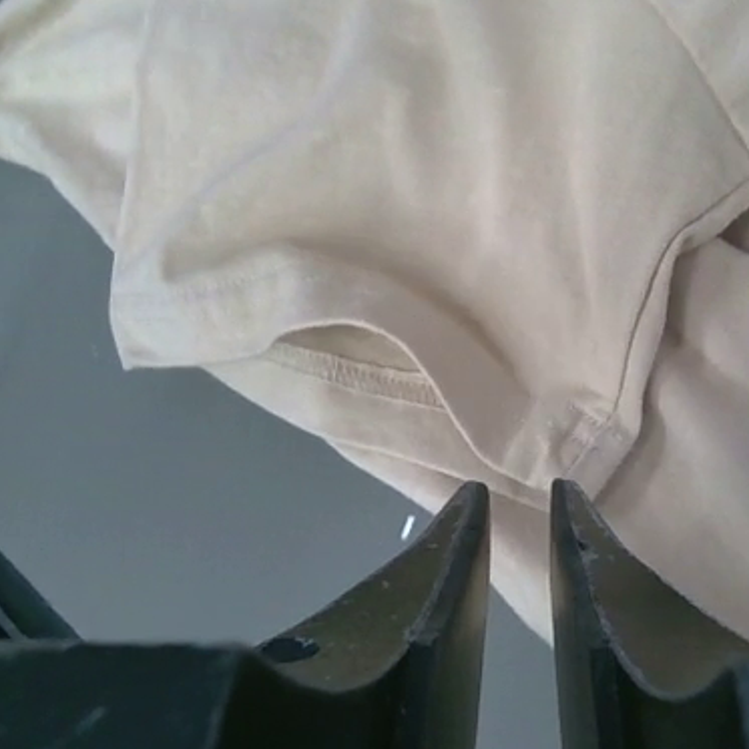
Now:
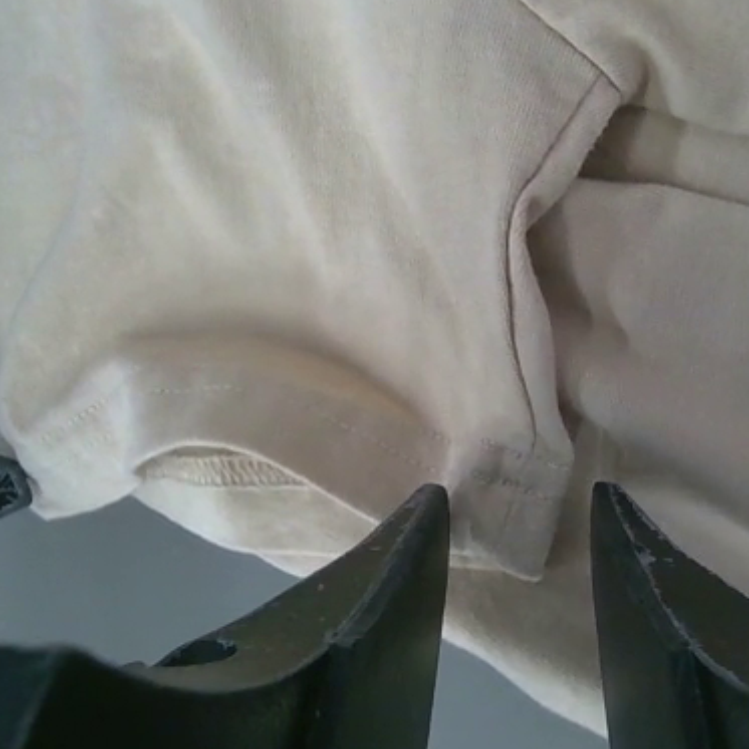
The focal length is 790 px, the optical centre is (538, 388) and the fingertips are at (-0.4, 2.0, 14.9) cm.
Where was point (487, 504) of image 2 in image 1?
[558, 451]
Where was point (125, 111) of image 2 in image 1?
[374, 71]
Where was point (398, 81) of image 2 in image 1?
[612, 125]
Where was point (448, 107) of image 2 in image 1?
[647, 156]
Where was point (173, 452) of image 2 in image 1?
[319, 332]
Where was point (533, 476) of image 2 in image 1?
[600, 441]
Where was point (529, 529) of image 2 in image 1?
[587, 476]
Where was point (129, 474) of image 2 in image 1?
[260, 341]
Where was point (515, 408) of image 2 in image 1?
[609, 384]
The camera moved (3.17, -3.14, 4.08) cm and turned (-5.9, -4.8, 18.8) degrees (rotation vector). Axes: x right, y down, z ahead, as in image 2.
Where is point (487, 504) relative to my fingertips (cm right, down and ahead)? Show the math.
Same point in image 1: (558, 451)
Lens distortion: small
Corrected for the turn = (558, 451) rotated by (5.9, 4.8, -18.8) degrees = (629, 350)
Shift in y = 350 - 504 = -154 px
Pixels from centre = 350 - 388 = -38 px
Depth = (focal length * move down - pixels from centre * move ahead) / shift = (790 * (-3.14) - (-38) * 4.08) / (-154) = (-2480.6 - (-155.04)) / (-154) = -2325.56 / (-154) = 15.1 cm
Right of the camera = (x - centre x) * depth / focal length = (487 - 538) * 15.1 / 790 = -1.0 cm
Down from the camera = (y - centre y) * depth / focal length = (504 - 388) * 15.1 / 790 = 2.2 cm
Offset = (right, down, depth) - fingertips = (-1.0, 2.2, 15.1) - (-0.4, 2.0, 14.9) = (-0.6, 0.2, 0.2) cm
Would the fingertips close on that exact spot? yes
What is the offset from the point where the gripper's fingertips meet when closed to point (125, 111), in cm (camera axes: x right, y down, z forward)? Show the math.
Same point in image 1: (374, 71)
Lens distortion: small
Corrected for the turn = (374, 71) rotated by (5.9, 4.8, -18.8) degrees = (327, 43)
Shift in x = 327 - 125 = 202 px
Pixels from centre = 327 - 538 = -211 px
Depth = (focal length * move right - pixels from centre * move ahead) / shift = (790 * 3.17 - (-211) * 4.08) / 202 = (2504.3 - (-860.88)) / 202 = 3365.18 / 202 = 16.7 cm
Right of the camera = (x - centre x) * depth / focal length = (125 - 538) * 16.7 / 790 = -8.7 cm
Down from the camera = (y - centre y) * depth / focal length = (111 - 388) * 16.7 / 790 = -5.9 cm
Offset = (right, down, depth) - fingertips = (-8.7, -5.9, 16.7) - (-0.4, 2.0, 14.9) = (-8.3, -7.9, 1.8) cm
Would the fingertips close on that exact spot? no
